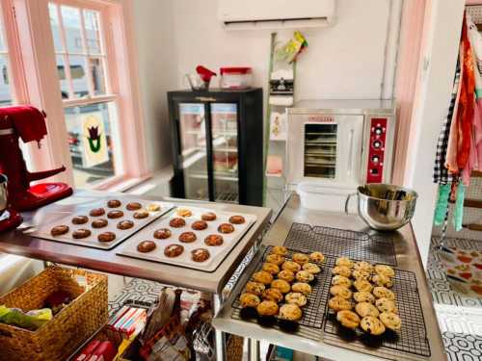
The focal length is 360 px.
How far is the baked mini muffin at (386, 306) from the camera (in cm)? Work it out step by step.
Edge pixels: (375, 304), (397, 306)
True size ≈ 6.2 cm
Size in pixels = √((397 − 375)² + (306 − 304)²) = 22 px
Distance from the camera = focal length × true size / size in pixels = 360 × 6.2 / 22 = 101.5 cm
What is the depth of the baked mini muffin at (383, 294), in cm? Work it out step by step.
Edge pixels: (372, 292), (394, 294)
True size ≈ 6.6 cm
Size in pixels = √((394 − 372)² + (294 − 292)²) = 22 px
Distance from the camera = focal length × true size / size in pixels = 360 × 6.6 / 22 = 108.0 cm
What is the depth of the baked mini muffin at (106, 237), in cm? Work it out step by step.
Edge pixels: (97, 236), (115, 236)
True size ≈ 6.9 cm
Size in pixels = 115 − 97 = 18 px
Distance from the camera = focal length × true size / size in pixels = 360 × 6.9 / 18 = 138.0 cm
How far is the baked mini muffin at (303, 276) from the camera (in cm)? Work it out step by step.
Edge pixels: (295, 275), (314, 277)
True size ≈ 6.2 cm
Size in pixels = √((314 − 295)² + (277 − 275)²) = 19 px
Distance from the camera = focal length × true size / size in pixels = 360 × 6.2 / 19 = 117.5 cm
